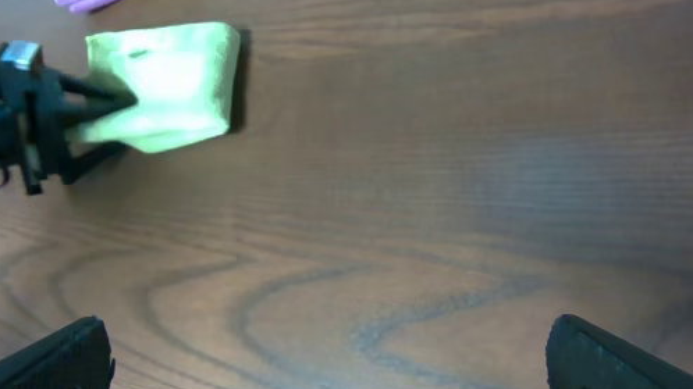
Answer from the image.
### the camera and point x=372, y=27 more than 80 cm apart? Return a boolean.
False

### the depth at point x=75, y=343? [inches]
3.3 in.

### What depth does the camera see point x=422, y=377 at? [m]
0.259 m from the camera.

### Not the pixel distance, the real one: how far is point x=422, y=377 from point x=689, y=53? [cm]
Close to 24.6 cm.

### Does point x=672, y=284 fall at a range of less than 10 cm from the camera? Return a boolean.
False

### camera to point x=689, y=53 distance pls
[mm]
274 mm.

